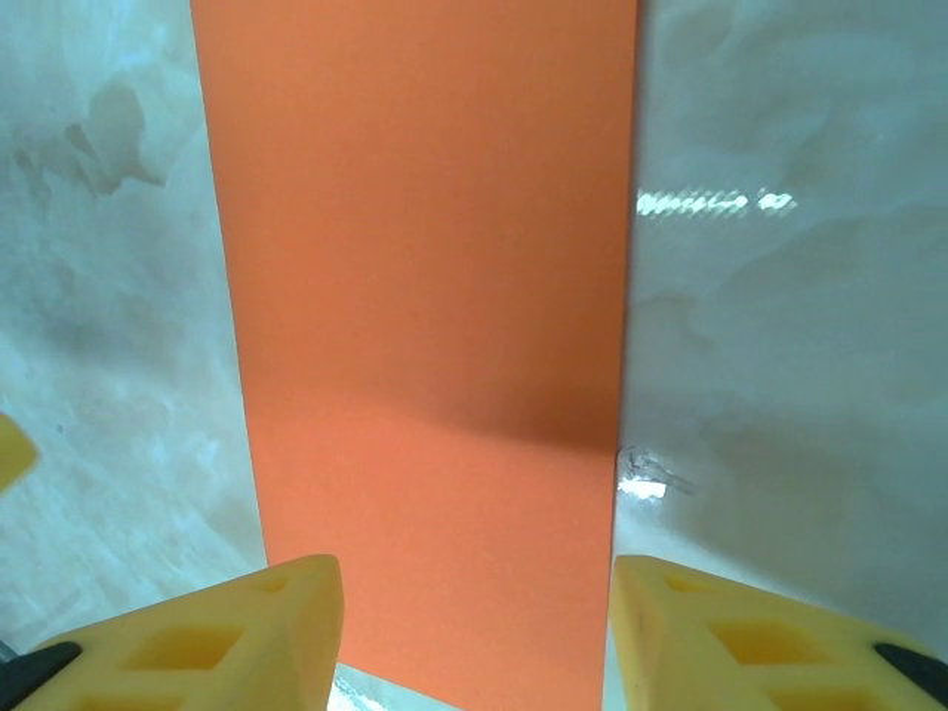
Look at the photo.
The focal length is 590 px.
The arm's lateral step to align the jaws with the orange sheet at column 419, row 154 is 1.1 cm left.
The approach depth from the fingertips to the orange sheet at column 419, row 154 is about 4.4 cm.
